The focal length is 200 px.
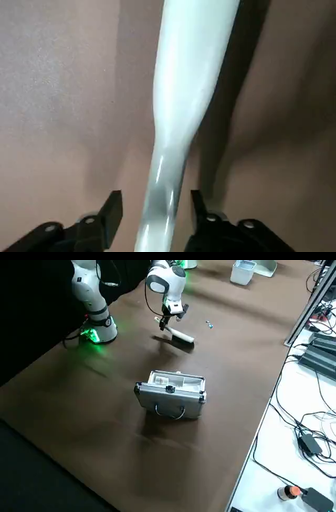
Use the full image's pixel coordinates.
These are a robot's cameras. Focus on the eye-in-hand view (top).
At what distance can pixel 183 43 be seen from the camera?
0.109 m

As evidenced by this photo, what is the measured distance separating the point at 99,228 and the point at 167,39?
105 mm

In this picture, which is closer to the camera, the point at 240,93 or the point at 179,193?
the point at 179,193

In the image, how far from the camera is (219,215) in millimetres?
115

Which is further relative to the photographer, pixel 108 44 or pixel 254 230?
pixel 108 44

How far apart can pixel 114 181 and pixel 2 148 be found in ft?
0.374

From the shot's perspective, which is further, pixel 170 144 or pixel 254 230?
pixel 170 144

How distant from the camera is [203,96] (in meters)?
0.118

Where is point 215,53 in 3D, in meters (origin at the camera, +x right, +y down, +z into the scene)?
(0.025, -0.040, 0.111)

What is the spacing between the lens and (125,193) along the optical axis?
0.706 feet

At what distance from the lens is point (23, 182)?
0.212 metres

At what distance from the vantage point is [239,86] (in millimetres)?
172

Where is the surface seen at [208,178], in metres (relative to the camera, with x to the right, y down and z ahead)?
(0.041, 0.052, 0.206)

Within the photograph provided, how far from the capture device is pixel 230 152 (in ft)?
0.640

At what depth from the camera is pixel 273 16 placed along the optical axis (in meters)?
0.152

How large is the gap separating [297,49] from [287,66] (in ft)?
0.046

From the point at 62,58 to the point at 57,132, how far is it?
0.227 ft
